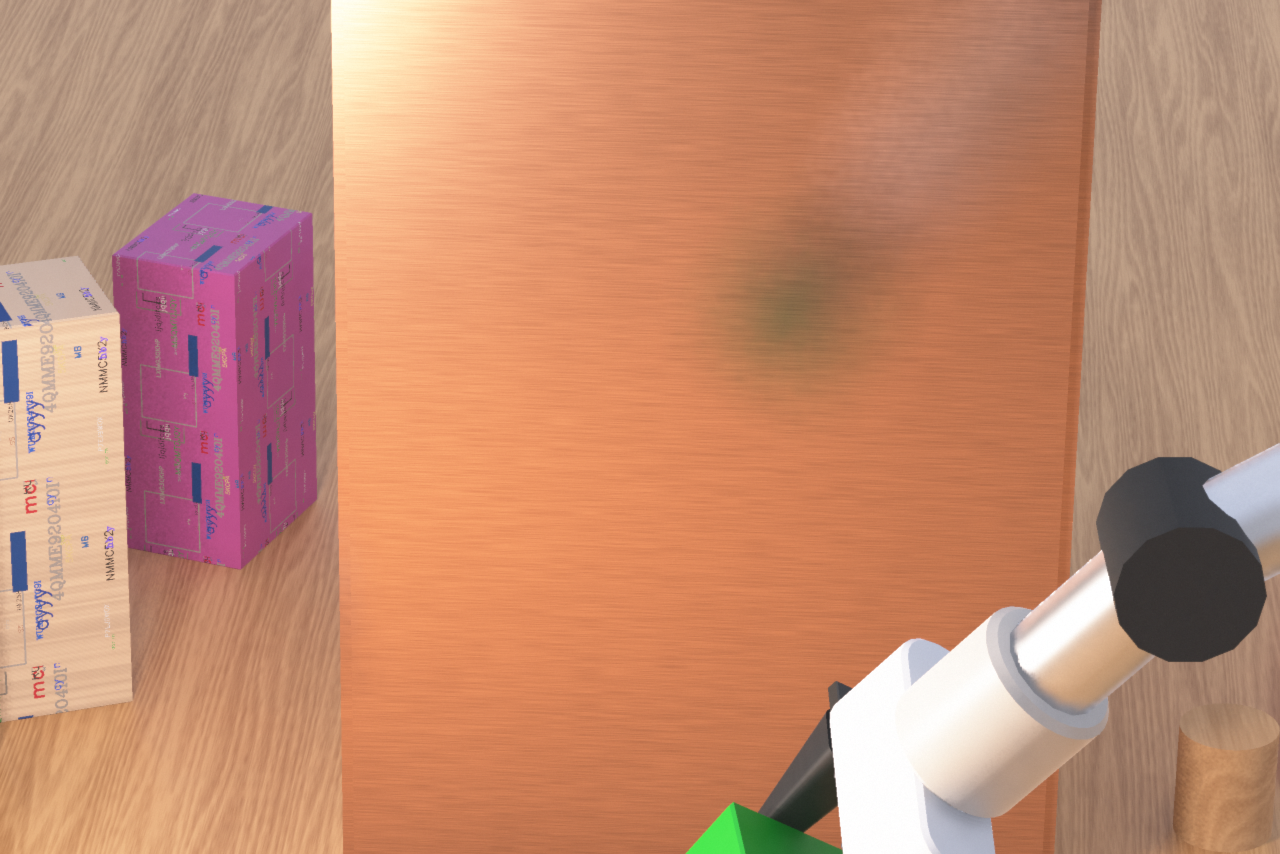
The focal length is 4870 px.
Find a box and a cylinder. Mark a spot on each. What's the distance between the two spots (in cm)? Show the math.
Box: at (217, 378), depth ≈ 243.9 cm
Cylinder: at (1225, 777), depth ≈ 221.4 cm
Difference across the image ≈ 51.2 cm
Depth difference = 243.9 - 221.4 = 22.5 cm
Distance = √(difference across the image² + depth difference²) = √(51.2² + 22.5²) = 55.9 cm
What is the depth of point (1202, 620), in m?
1.697
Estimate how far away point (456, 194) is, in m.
2.056
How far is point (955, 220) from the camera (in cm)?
205.0
